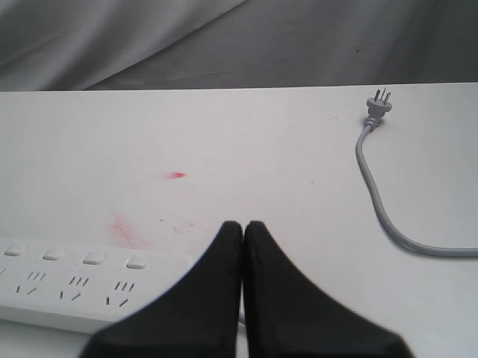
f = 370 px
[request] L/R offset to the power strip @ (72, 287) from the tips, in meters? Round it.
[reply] left by 0.14m
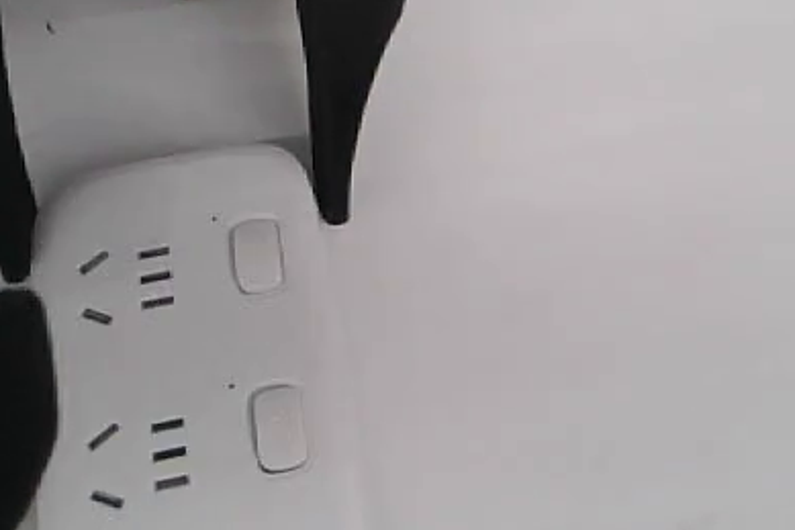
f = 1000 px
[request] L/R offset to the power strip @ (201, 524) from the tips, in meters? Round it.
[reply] left by 0.05m
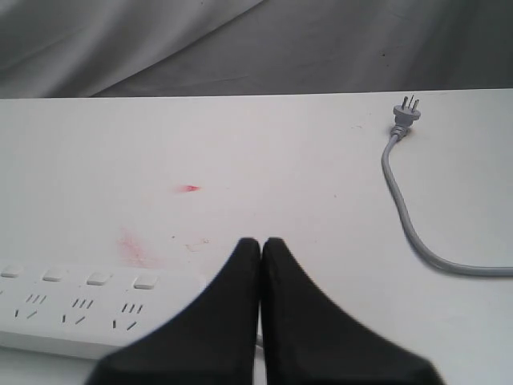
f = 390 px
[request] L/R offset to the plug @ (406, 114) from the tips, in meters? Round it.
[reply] right by 0.20m
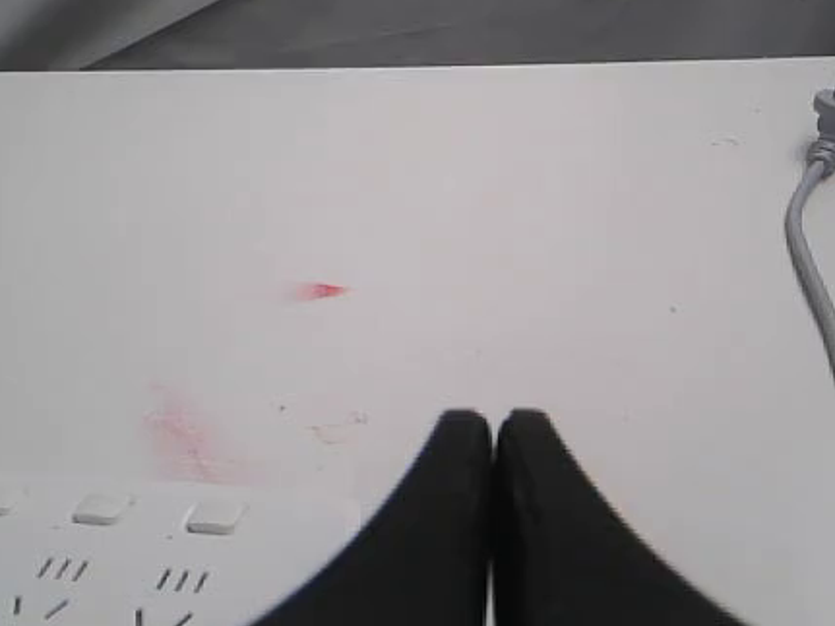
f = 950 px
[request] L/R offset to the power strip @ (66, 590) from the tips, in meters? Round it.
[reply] left by 0.13m
